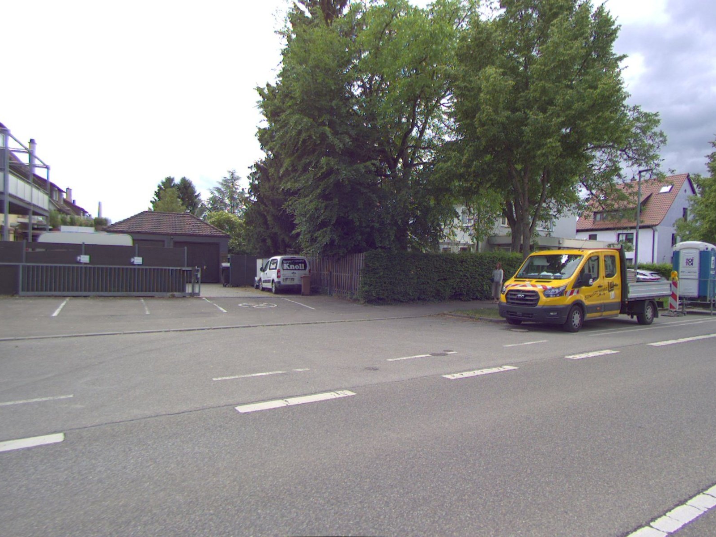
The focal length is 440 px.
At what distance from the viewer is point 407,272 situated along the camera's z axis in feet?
58.3

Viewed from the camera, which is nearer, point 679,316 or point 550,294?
point 550,294

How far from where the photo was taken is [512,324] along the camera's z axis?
12252mm

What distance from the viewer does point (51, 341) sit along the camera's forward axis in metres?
8.28

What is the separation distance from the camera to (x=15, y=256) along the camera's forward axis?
15035 mm

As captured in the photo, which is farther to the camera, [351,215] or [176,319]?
[351,215]

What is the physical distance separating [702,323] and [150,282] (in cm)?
1875

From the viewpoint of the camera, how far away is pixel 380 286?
1733cm

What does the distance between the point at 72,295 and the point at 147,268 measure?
282cm

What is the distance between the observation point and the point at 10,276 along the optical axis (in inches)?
589

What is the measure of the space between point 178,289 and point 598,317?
15.2 m

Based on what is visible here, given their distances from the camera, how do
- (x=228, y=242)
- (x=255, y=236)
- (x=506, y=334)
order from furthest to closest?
(x=228, y=242) > (x=255, y=236) > (x=506, y=334)

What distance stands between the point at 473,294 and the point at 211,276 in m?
18.7

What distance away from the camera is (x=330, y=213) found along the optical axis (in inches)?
672

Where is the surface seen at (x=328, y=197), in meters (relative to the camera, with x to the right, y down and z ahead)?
(-1.29, -2.99, 19.12)

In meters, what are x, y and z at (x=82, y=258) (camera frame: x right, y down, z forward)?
(-10.30, -0.36, 15.96)

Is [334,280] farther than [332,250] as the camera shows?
Yes

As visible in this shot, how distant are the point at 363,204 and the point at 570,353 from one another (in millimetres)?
10884

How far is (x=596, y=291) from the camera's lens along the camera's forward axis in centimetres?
1242

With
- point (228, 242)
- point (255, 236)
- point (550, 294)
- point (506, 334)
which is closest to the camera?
point (506, 334)

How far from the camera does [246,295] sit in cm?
1804

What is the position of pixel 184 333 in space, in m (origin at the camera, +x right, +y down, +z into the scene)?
(-3.90, 1.39, 9.73)

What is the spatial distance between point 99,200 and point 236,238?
34.8 feet
